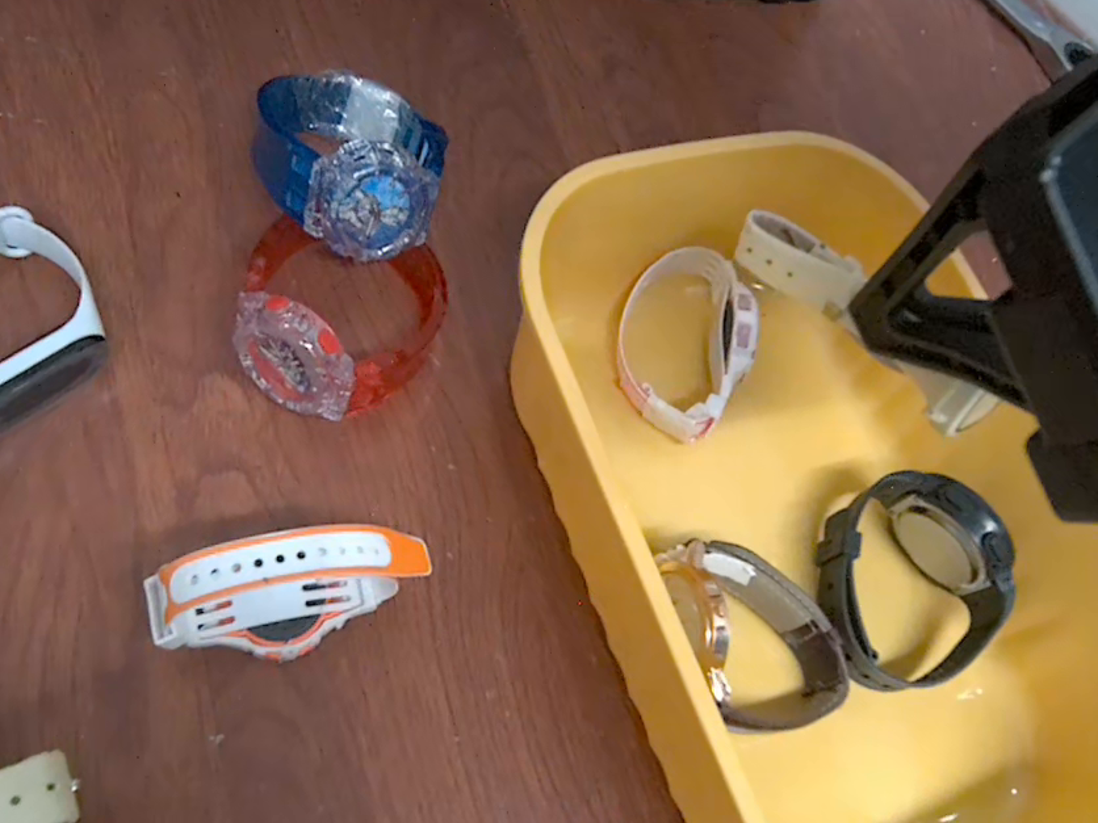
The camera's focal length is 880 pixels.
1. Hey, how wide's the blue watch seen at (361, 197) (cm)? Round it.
6
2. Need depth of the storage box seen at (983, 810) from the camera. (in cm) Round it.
29
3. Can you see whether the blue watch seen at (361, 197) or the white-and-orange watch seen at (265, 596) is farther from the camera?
blue watch
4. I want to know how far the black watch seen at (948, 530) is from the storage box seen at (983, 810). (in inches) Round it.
3
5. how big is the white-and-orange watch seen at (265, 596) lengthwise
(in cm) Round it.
7
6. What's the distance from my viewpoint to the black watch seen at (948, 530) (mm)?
302
